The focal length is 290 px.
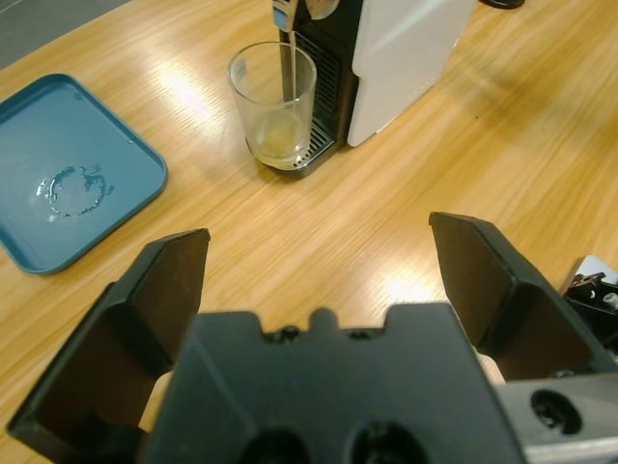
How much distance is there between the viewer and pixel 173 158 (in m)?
0.328

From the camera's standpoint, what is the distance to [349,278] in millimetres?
292

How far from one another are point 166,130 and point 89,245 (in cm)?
15.6

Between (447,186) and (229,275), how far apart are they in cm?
26.7

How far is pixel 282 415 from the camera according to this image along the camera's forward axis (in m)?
0.042

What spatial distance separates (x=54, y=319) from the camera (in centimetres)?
26.1

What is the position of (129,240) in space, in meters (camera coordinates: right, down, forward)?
(-0.189, -0.011, 0.291)

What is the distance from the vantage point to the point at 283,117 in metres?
0.247

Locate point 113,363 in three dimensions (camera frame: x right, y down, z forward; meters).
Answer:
(-0.050, 0.028, 0.070)

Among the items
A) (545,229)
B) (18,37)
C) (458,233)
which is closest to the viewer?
(458,233)

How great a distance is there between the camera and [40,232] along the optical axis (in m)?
0.286

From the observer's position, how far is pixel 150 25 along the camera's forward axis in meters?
0.401

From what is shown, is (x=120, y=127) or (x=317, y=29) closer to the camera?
(x=317, y=29)

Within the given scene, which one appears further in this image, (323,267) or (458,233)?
(323,267)

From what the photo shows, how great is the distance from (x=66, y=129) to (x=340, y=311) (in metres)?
0.378

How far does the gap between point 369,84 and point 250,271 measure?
0.683 feet

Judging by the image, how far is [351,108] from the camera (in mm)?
287
